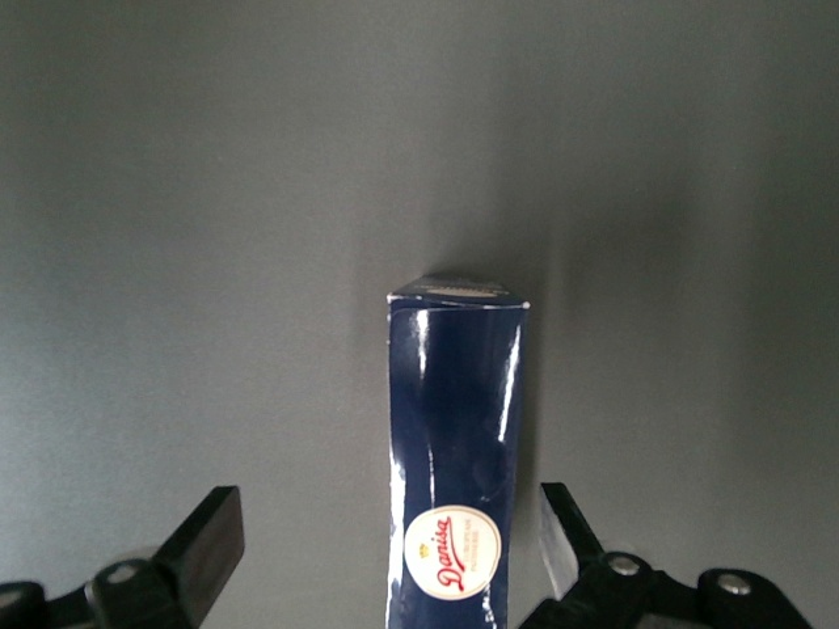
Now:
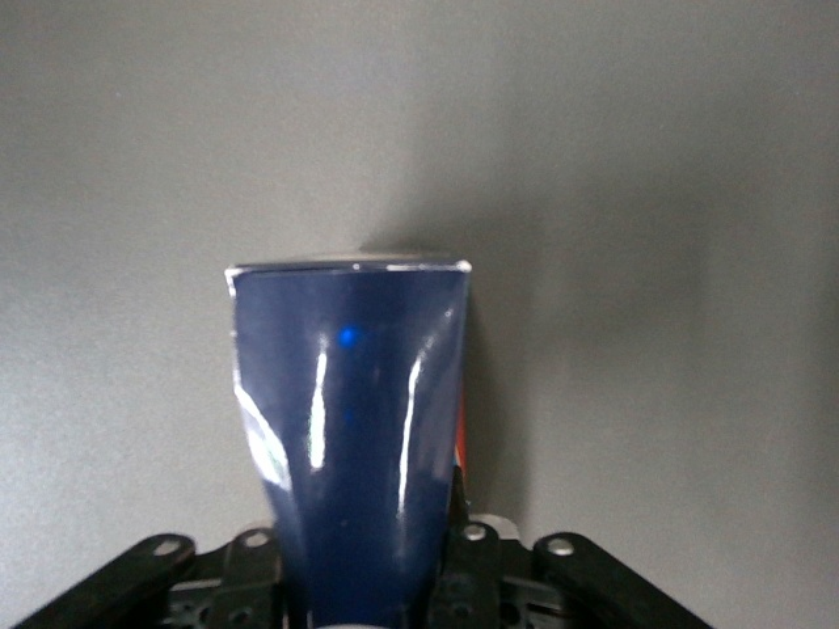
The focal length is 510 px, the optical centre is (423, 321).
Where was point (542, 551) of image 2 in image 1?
on the gripper
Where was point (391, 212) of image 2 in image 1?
[434, 250]
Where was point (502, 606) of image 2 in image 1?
on the gripper
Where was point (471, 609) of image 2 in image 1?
on the gripper
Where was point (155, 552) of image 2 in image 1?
on the gripper
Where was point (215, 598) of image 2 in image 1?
on the gripper
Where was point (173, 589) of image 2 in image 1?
on the gripper
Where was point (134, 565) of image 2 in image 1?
on the gripper
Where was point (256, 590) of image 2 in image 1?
on the gripper
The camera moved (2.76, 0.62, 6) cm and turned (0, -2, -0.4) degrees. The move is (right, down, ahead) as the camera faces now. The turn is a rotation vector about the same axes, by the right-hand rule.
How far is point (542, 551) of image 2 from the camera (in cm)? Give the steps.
Match in image 1: it moves with the camera, so can't triangulate
Depth: about 10.7 cm
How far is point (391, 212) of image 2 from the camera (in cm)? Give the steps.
Match in image 1: (434, 250)
Lens distortion: small
Without the rotation = (434, 250) rotated by (0, 2, 0.4) degrees = (452, 250)
Parallax in x = 452 - 391 = 61 px
Pixels from centre = 452 - 423 = 29 px
Depth = (focal length * move right - pixels from centre * move ahead) / parallax = (510 * 2.76 - 29 * 6) / 61 = (1407.6 - 174) / 61 = 1233.6 / 61 = 20.2 cm
